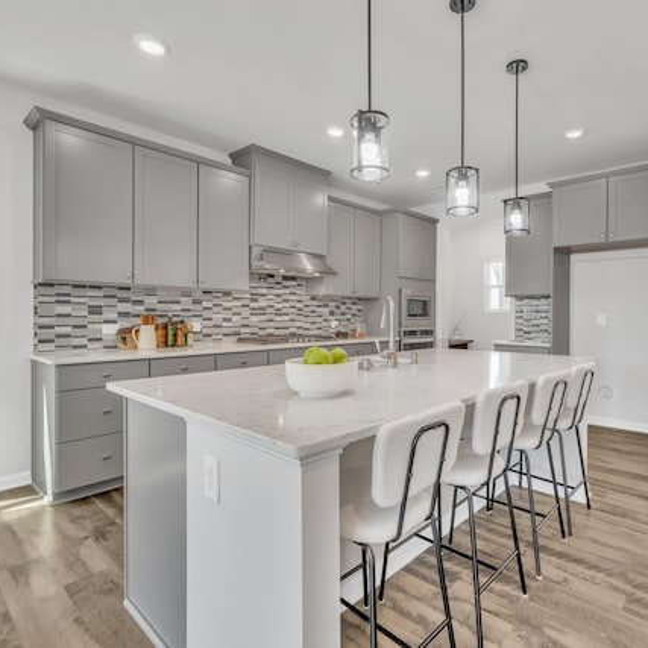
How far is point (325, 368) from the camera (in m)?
1.46
